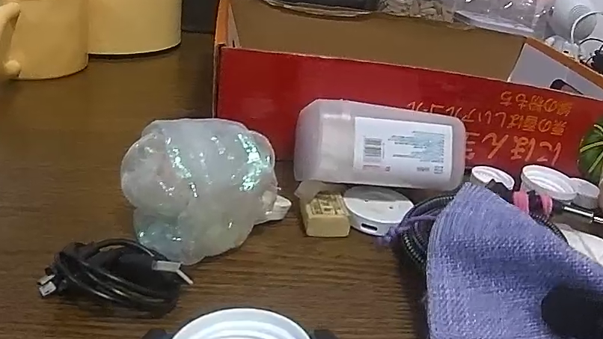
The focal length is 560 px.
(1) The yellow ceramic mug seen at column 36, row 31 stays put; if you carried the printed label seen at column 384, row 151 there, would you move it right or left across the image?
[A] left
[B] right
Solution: A
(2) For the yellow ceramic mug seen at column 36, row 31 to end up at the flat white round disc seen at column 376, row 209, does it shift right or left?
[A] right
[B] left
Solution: A
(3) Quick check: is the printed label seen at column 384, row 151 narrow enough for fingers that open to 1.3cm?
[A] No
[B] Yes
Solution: A
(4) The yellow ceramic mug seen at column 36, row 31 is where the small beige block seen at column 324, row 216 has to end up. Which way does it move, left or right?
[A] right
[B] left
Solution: B
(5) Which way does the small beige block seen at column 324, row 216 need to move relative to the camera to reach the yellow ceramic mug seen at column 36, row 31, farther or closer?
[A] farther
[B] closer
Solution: A
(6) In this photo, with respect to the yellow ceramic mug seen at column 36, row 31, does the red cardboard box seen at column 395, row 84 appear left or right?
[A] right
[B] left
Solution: A
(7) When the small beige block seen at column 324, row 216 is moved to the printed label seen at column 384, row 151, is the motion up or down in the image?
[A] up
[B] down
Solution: A
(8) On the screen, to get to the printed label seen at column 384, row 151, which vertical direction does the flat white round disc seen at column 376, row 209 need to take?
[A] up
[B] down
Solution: A
